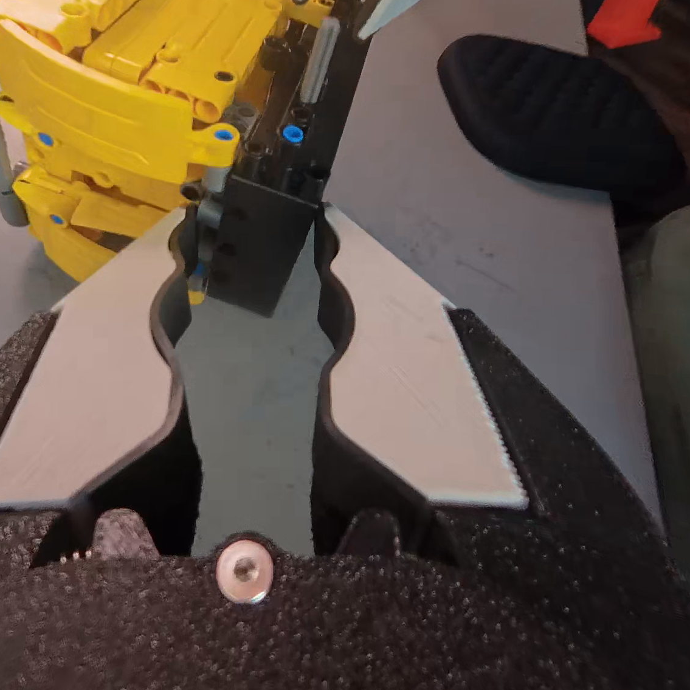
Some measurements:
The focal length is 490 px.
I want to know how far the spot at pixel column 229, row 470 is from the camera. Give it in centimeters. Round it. ~18 centimeters
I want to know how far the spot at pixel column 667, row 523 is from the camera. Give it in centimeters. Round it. ~25 centimeters
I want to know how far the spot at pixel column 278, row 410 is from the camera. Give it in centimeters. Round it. ~19 centimeters
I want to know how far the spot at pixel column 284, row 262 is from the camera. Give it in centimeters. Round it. ~14 centimeters
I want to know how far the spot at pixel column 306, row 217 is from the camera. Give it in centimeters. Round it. ~12 centimeters
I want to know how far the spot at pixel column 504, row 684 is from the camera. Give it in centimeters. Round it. ~5 centimeters
